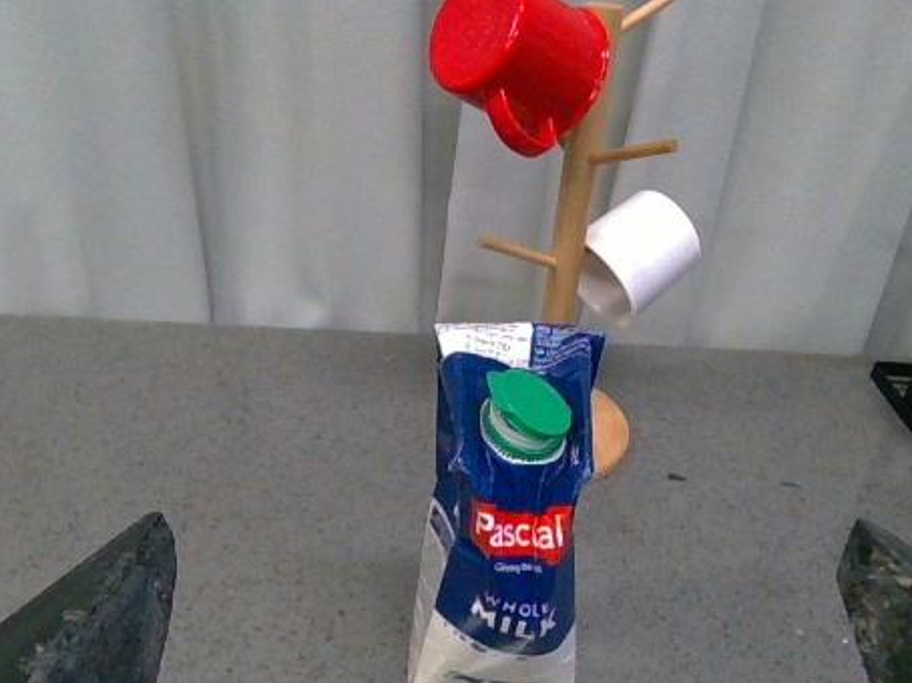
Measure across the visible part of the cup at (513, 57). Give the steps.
Actual size ≈ 6.6 cm
Edge pixels: (472, 103), (562, 3)
Size in the image = √((562 - 472)² + (103 - 3)²) = 135 px
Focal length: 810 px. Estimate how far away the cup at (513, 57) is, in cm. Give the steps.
Distance = focal length × actual size / size in the image = 810 × 6.6 / 135 = 39.6 cm
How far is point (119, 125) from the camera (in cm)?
61.3
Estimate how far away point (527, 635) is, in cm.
29.4
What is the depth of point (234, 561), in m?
0.472
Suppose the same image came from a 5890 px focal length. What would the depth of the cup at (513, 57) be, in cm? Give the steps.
Distance = focal length × actual size / size in the image = 5890 × 6.6 / 135 = 288.0 cm
